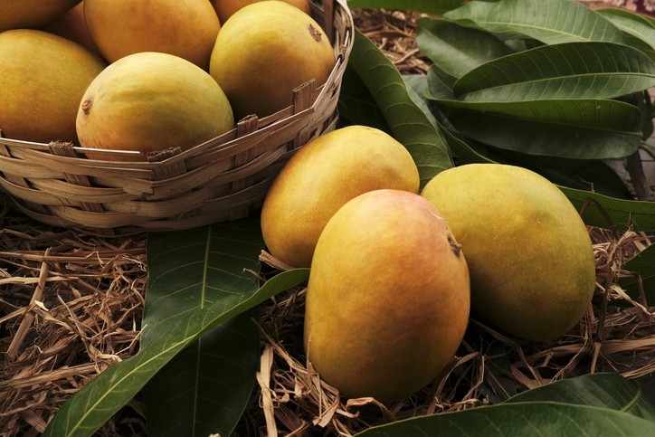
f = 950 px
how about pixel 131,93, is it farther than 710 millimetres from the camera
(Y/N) N
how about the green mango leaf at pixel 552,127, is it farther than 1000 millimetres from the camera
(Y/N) N
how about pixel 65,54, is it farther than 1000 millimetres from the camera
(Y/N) N
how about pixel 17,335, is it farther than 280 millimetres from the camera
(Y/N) Y
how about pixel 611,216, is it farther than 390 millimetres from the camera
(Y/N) Y
